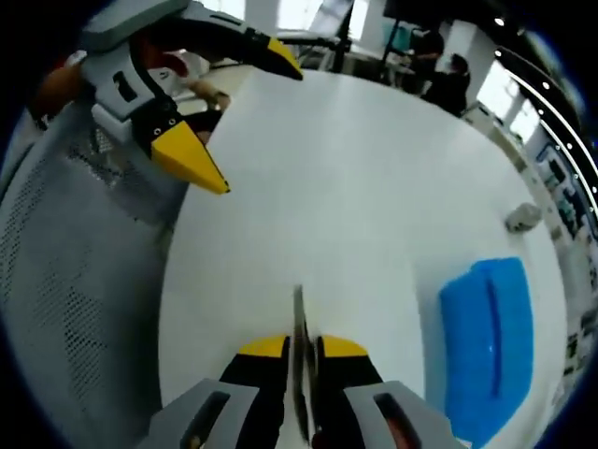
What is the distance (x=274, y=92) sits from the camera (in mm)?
306

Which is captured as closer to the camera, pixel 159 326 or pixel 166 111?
pixel 166 111

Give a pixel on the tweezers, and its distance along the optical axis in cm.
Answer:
[297,313], 13.4 cm

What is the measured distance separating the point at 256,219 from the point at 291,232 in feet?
0.107

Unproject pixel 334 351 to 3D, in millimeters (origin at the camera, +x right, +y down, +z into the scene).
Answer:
(16, 53, 83)

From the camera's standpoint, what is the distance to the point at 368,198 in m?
0.192

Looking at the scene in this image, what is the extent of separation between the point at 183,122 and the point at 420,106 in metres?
0.629

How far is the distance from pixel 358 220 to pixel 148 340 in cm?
20.9

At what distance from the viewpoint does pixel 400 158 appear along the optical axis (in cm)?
23.8

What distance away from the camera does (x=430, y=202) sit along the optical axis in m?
0.205

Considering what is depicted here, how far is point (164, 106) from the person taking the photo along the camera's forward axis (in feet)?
0.221

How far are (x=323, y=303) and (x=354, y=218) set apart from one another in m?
0.083

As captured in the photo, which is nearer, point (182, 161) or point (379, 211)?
point (182, 161)

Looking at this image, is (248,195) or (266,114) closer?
(248,195)

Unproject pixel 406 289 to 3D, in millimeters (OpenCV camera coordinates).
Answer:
(91, 43, 150)

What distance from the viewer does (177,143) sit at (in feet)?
0.238

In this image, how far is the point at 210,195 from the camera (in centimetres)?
17.4

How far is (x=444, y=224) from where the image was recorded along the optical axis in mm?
191
